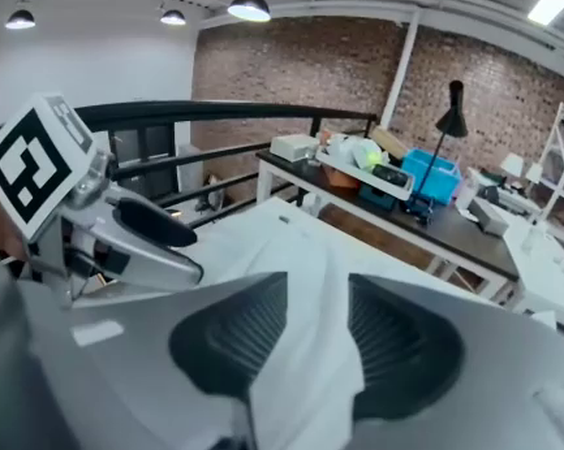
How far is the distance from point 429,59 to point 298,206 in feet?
8.130

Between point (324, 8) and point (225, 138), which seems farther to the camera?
point (225, 138)

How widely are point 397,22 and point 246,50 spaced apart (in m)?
3.096

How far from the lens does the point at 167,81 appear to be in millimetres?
4311

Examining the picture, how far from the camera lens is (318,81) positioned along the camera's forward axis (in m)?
2.533

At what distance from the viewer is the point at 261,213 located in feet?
1.744

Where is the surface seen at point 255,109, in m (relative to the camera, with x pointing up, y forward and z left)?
(0.534, 0.827, 0.139)

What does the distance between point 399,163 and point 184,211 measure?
18.790ft

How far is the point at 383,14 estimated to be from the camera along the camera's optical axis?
4.713ft

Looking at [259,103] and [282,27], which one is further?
[282,27]

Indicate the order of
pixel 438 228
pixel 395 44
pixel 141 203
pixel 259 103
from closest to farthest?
pixel 141 203 < pixel 438 228 < pixel 259 103 < pixel 395 44

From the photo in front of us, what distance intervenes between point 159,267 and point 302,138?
0.963 meters

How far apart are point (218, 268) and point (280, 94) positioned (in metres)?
3.646

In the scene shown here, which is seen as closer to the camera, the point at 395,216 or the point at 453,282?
the point at 395,216

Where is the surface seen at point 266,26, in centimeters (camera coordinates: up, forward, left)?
(374.8, 262.3, 48.1)

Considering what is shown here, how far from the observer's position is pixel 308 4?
182.8 centimetres

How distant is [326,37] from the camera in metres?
2.100

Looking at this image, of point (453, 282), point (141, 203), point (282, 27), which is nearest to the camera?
point (141, 203)

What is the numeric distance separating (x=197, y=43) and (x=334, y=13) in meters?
4.533

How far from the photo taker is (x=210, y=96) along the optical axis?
4478mm

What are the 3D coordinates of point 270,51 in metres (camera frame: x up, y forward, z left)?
(3.214, 2.820, 0.353)

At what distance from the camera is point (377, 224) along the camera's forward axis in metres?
0.669

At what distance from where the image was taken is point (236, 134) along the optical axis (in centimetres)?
429.8
